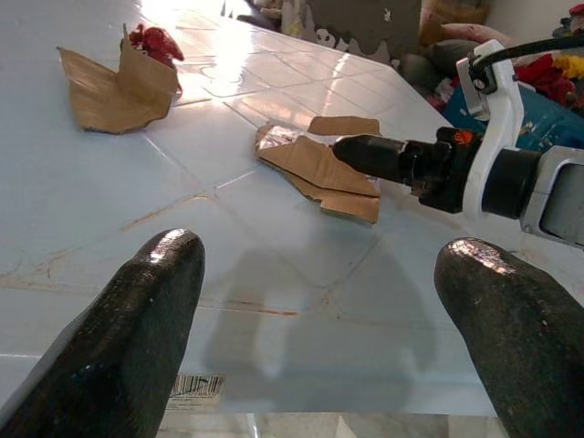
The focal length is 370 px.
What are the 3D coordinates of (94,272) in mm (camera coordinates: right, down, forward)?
(-96, 26, 177)

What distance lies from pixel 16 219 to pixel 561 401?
226mm

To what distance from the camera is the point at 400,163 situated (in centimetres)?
28.6

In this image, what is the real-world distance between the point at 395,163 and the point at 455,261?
0.675 ft

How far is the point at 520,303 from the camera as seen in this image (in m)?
0.071

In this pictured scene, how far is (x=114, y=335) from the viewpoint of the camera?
6.2cm

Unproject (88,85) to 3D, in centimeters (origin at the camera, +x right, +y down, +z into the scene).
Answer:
(-17.1, -11.1, 30.8)

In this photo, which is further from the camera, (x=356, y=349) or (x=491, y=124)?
(x=491, y=124)

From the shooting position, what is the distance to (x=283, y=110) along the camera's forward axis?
42.7 cm

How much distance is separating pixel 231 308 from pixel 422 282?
0.434 ft

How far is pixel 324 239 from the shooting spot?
25.3 cm

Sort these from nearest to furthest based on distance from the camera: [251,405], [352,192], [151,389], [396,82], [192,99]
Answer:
[151,389]
[251,405]
[352,192]
[192,99]
[396,82]

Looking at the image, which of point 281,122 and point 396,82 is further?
point 396,82

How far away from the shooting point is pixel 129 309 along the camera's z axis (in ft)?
0.215

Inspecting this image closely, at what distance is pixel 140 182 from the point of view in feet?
0.792

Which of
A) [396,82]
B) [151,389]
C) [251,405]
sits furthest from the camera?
[396,82]

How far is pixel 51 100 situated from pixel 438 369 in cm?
32.9

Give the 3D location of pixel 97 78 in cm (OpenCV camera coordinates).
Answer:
(-17.2, -12.2, 32.2)

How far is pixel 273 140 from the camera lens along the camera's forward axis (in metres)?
0.347

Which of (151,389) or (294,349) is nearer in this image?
(151,389)

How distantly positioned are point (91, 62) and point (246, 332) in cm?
29.9

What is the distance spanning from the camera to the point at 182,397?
16.1cm

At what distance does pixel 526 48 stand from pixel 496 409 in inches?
8.74
